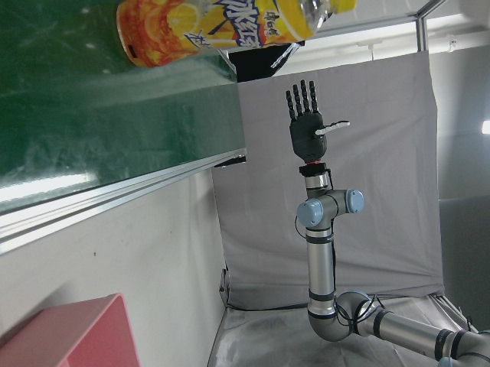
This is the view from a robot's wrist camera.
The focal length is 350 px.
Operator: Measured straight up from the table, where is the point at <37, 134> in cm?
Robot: 0.0
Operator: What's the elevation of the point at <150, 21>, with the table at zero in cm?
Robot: 3.0
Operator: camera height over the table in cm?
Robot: 13.7
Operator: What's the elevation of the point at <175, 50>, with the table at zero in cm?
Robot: 4.3
